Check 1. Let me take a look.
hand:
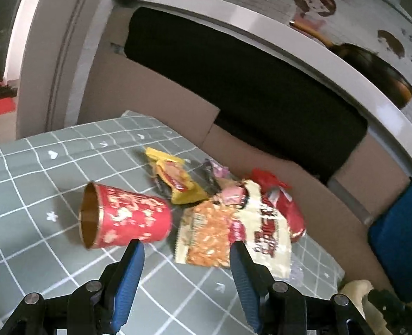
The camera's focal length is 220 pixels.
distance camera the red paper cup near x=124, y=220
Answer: ~0.17 metres.
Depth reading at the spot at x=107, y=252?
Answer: ~0.19 metres.
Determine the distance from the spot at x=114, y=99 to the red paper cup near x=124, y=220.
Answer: ~0.56 metres.
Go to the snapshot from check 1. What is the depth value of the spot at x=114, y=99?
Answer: ~0.61 metres.
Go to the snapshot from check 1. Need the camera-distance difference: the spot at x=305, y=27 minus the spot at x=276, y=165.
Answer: ~0.15 metres.
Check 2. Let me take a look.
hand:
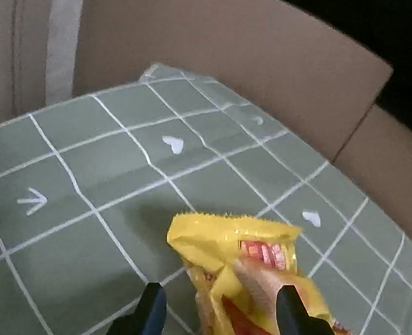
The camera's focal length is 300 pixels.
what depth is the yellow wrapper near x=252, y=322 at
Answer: ~0.10 metres.
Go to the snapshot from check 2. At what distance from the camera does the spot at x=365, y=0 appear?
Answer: ~0.19 metres.
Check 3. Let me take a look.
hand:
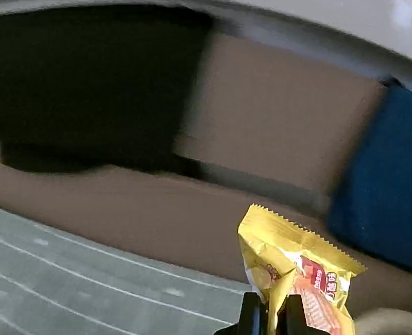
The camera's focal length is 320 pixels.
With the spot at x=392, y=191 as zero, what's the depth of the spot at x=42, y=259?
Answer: ~0.06 metres.
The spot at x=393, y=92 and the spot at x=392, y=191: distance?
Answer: ~0.10 metres.
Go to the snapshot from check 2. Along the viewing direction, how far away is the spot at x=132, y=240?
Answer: ~0.13 metres.
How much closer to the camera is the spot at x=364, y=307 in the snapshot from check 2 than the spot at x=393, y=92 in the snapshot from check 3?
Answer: 0.10 metres.
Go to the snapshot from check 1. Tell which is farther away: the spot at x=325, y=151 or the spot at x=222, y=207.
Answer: The spot at x=325, y=151.
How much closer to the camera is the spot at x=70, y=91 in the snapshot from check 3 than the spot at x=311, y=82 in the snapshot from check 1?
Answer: 0.07 metres.
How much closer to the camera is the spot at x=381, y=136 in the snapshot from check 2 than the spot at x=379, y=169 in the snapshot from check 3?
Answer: 0.04 metres.
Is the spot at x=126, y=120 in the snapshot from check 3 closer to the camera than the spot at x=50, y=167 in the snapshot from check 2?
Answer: No.
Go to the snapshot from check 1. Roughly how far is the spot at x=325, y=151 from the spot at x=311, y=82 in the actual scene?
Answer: ~0.14 metres.
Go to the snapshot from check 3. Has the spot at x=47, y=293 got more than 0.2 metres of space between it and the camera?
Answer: Yes.
